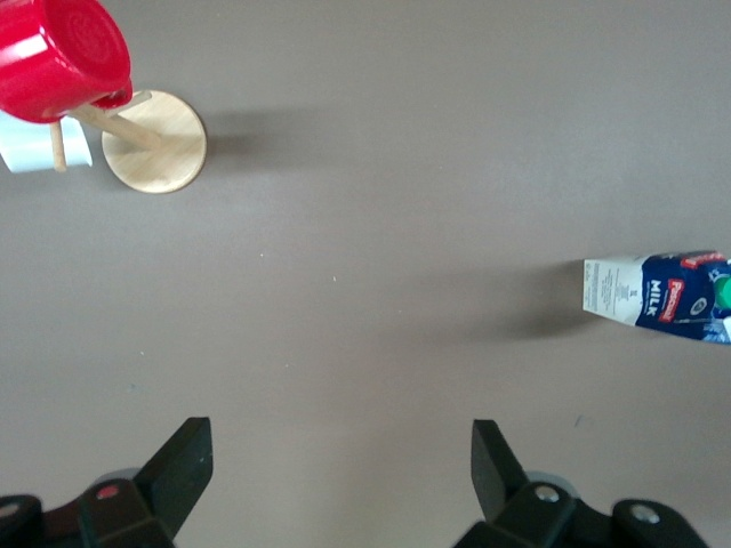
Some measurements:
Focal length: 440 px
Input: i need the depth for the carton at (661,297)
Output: 476 millimetres
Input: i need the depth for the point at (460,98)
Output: 573 millimetres
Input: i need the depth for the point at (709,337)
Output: 411 millimetres
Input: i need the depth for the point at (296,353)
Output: 599 millimetres
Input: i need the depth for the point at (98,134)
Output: 552 millimetres
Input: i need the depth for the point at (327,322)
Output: 596 millimetres
